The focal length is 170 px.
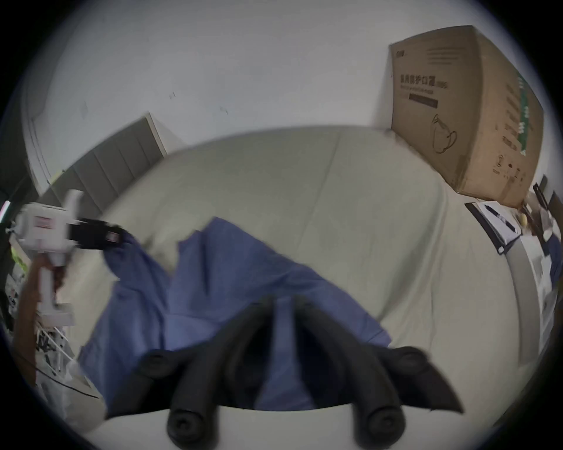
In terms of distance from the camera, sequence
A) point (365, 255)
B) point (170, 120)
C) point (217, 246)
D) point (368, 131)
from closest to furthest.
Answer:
point (365, 255) → point (217, 246) → point (368, 131) → point (170, 120)

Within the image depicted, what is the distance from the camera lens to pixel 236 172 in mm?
468

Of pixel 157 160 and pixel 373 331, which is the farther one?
pixel 157 160

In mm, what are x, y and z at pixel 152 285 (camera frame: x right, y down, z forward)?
(-219, 103, 217)

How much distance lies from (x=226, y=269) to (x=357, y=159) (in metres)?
0.44

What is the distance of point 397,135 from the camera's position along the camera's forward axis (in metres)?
0.59

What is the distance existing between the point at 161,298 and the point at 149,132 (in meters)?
1.23

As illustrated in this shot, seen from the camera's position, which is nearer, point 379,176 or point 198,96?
point 379,176

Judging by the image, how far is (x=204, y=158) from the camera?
64.8 centimetres

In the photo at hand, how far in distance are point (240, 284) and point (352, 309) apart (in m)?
0.14

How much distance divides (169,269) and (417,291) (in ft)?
1.28

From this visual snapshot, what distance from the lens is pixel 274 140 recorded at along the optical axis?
2.120 ft

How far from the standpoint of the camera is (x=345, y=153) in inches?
18.36

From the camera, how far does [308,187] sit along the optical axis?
0.36 meters

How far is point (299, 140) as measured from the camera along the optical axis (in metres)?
0.60

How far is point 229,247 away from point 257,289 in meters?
0.09

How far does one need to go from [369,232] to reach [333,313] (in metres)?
0.15

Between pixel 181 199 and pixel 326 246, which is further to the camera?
pixel 181 199

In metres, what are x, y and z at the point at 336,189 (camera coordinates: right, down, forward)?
(0.117, -0.077, 0.337)

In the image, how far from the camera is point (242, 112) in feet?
2.58

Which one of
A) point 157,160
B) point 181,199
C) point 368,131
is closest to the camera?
point 181,199

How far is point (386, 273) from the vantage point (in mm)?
191

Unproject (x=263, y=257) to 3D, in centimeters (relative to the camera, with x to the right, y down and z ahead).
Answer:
(-2.6, 4.6, 23.3)
